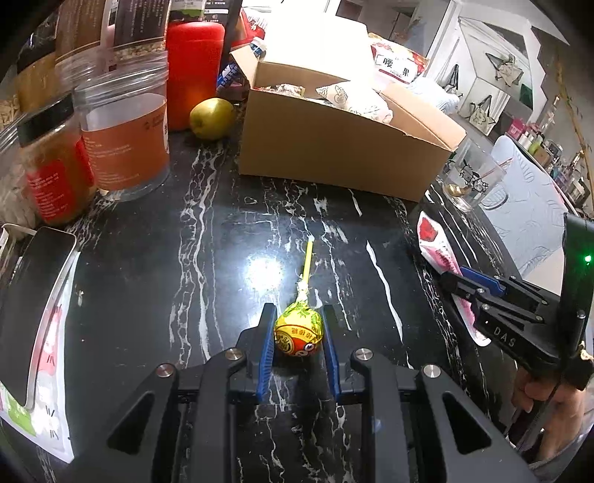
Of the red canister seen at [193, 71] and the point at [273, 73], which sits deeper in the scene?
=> The point at [273, 73].
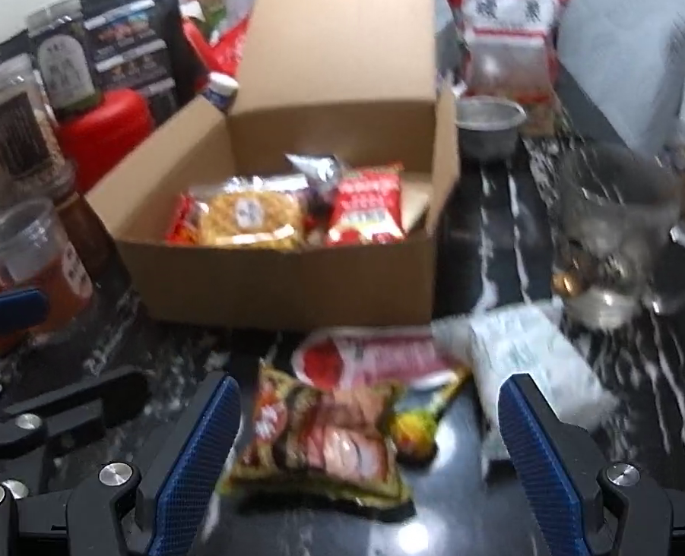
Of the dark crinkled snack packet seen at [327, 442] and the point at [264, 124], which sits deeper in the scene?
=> The point at [264, 124].
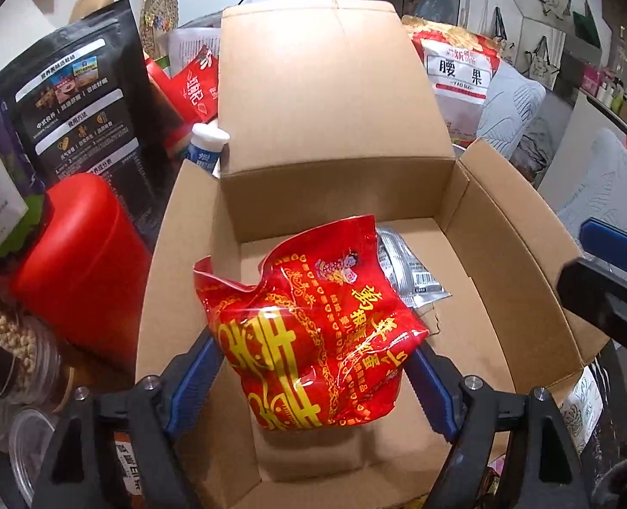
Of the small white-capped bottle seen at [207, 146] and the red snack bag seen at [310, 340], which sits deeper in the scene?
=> The small white-capped bottle.
